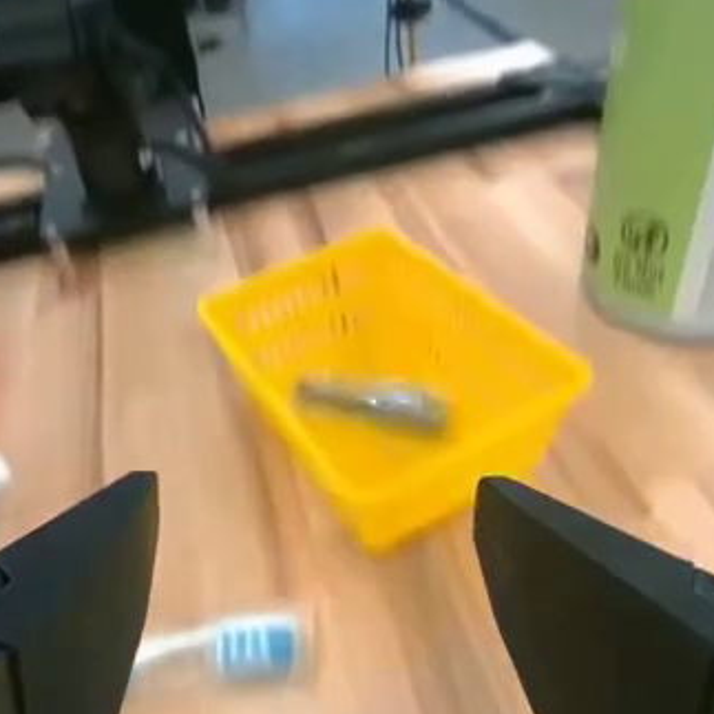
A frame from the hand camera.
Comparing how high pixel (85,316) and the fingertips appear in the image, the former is higher.
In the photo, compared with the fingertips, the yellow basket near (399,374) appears higher.
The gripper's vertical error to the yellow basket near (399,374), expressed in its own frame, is 7.7cm down.
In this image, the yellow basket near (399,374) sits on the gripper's right.
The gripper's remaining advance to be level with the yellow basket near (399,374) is 26.1cm.
